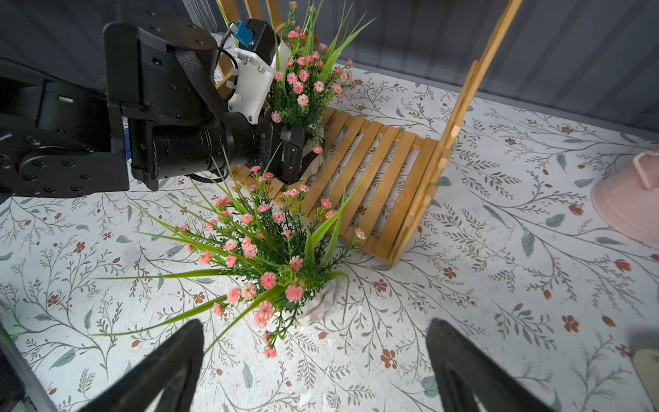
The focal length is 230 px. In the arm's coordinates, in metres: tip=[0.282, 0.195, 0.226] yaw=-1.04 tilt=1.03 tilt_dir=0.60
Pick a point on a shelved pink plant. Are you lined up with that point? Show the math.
Shelved pink plant: pixel (306, 81)
Spot straight below the gripper: (341, 352)
Error right in the picture ~ -0.026 m
Error up in the picture ~ 0.248 m
Picture right, in the arm's axes = (cos(yaw), sin(yaw)) = (cos(-1.04), sin(-1.04)) = (0.506, -0.862)
Picture up, in the arm's axes = (-sin(yaw), cos(yaw)) = (0.862, 0.506)
Move = error right * picture right + error up * picture up = -0.026 * (0.506, -0.862) + 0.248 * (0.862, 0.506) = (0.201, 0.148) m
Goal = tip + move = (0.282, 0.195) + (0.201, 0.148) = (0.483, 0.343) m
Distance to move = sqrt(0.201**2 + 0.148**2) = 0.250 m
Lined up (within 0.02 m)? 0.250 >= 0.02, so no
